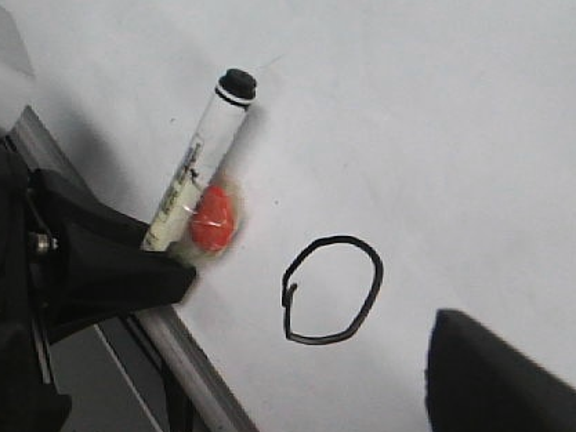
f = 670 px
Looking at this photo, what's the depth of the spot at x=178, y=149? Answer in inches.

12.3

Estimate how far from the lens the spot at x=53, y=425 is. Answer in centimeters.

23.3

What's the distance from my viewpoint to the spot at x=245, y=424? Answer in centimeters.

29.6

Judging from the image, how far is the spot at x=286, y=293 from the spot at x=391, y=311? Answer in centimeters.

4.7

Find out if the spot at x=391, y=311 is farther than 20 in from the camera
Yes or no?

no

